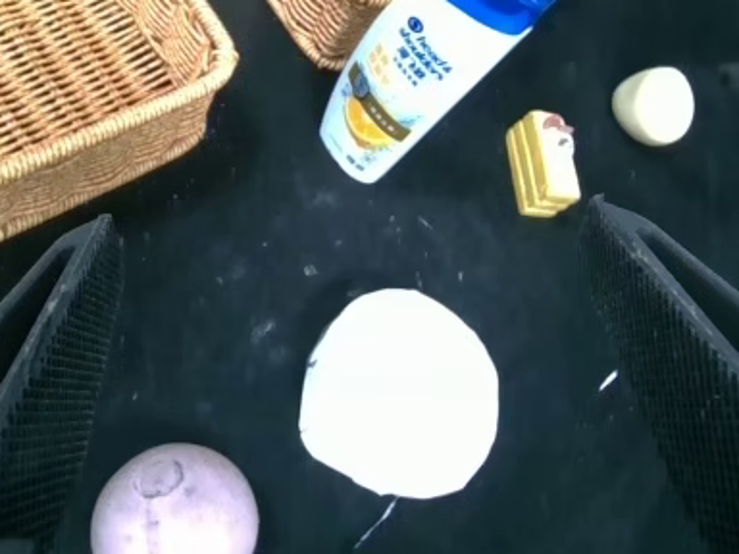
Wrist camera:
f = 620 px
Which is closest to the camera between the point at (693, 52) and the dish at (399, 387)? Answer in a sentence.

Out of the point at (693, 52) and the dish at (399, 387), closest to the camera is the dish at (399, 387).

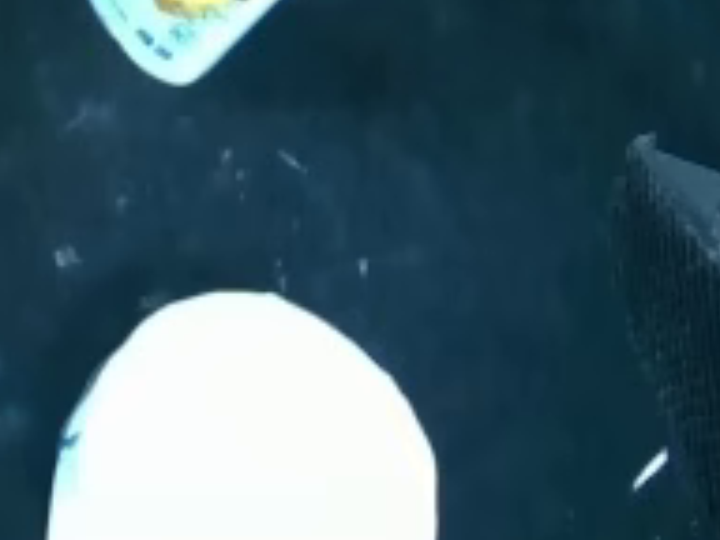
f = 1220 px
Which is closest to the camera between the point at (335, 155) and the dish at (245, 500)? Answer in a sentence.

Out of the point at (335, 155) and the dish at (245, 500), closest to the camera is the dish at (245, 500).

